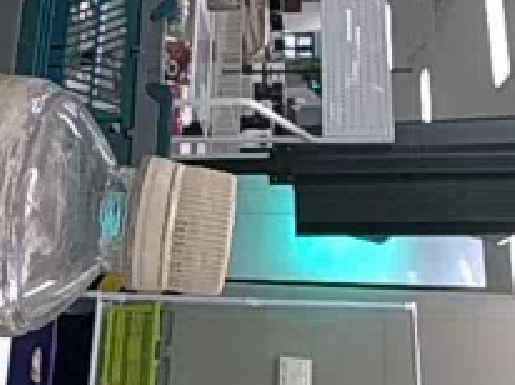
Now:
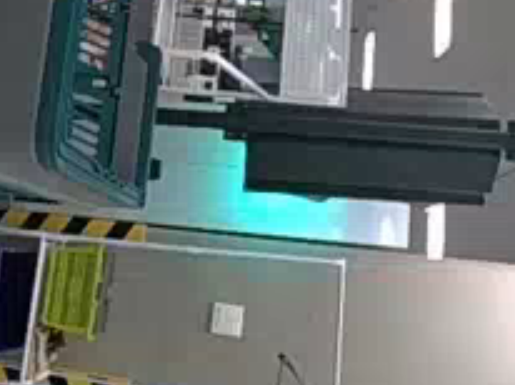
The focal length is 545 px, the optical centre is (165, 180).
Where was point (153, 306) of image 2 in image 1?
[216, 363]
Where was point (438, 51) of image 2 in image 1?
[498, 81]
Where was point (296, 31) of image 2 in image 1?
[335, 70]
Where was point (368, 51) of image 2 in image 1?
[425, 89]
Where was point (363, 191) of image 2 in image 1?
[424, 227]
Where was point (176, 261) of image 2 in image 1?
[236, 315]
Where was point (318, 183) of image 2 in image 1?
[375, 222]
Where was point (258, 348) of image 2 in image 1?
out of view
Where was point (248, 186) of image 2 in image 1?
[301, 230]
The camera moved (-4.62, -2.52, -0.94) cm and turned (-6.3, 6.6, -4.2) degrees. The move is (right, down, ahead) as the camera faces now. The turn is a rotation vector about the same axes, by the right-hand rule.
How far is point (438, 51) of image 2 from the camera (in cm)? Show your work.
Same point in image 1: (498, 81)
Lens distortion: small
With the camera's turn undone = (498, 81) rotated by (6.3, -6.6, 4.2) degrees = (432, 48)
Disparity in x = 432 - 438 = -6 px, too small to triangulate
Depth ≈ 426.5 cm
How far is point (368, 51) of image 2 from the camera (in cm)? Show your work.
Same point in image 1: (425, 89)
Lens distortion: small
With the camera's turn undone = (425, 89) rotated by (6.3, -6.6, 4.2) degrees = (364, 49)
Disparity in x = 364 - 368 = -4 px, too small to triangulate
Depth ≈ 655.4 cm
